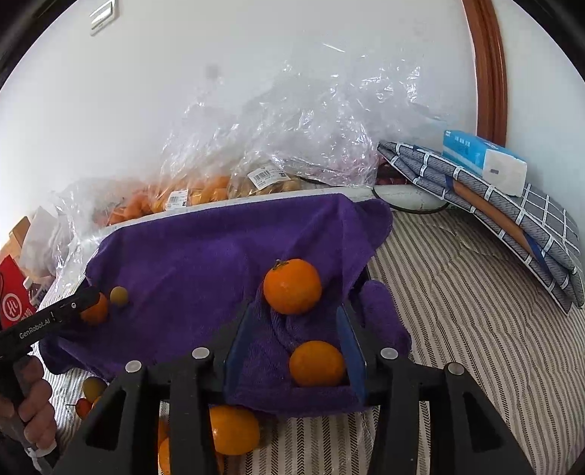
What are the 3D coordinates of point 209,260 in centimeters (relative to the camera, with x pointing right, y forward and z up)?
(-9.0, 23.8, -2.4)

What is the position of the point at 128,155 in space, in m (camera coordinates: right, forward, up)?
(-0.356, 0.390, 0.185)

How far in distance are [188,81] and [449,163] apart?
43.3cm

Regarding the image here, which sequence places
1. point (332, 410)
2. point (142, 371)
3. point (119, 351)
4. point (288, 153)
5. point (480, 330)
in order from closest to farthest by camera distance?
point (142, 371) → point (332, 410) → point (480, 330) → point (119, 351) → point (288, 153)

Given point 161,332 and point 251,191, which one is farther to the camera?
point 251,191

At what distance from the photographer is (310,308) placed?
16.1cm

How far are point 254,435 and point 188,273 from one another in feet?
0.58

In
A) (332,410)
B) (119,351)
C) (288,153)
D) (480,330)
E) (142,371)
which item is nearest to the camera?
(142,371)

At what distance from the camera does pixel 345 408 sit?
9.4cm

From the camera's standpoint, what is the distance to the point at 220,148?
0.36 meters

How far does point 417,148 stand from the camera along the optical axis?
23.9cm

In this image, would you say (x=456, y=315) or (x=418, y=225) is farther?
(x=418, y=225)

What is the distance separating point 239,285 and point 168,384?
14.2 centimetres

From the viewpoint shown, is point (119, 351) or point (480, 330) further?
point (119, 351)

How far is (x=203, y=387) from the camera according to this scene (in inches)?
2.34

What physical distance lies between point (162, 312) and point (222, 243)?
0.10 m

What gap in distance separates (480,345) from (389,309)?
0.09 meters

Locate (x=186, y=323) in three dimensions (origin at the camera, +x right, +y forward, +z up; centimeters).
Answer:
(-9.2, 17.7, -7.3)

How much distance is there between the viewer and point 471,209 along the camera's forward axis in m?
0.19

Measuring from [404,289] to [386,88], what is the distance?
19.3 cm

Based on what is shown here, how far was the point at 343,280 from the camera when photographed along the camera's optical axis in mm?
165

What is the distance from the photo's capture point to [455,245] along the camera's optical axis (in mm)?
209

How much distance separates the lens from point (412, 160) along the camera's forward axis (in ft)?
0.82
